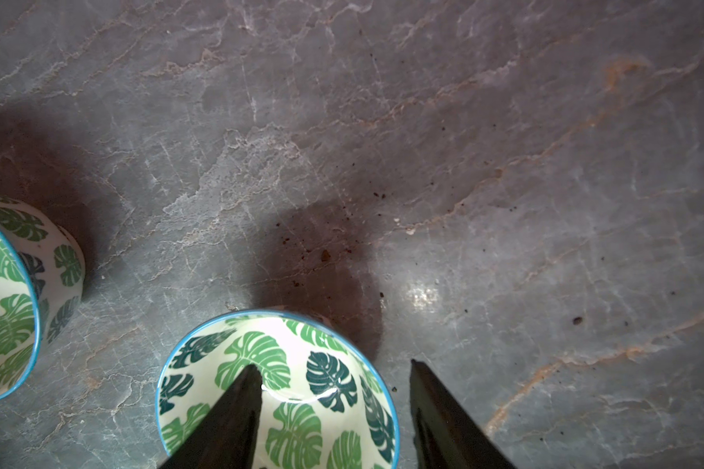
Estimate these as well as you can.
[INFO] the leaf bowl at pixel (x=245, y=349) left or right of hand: left
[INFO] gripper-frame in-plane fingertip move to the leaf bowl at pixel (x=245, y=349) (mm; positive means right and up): -55, -50
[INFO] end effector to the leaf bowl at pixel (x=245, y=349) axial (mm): 55
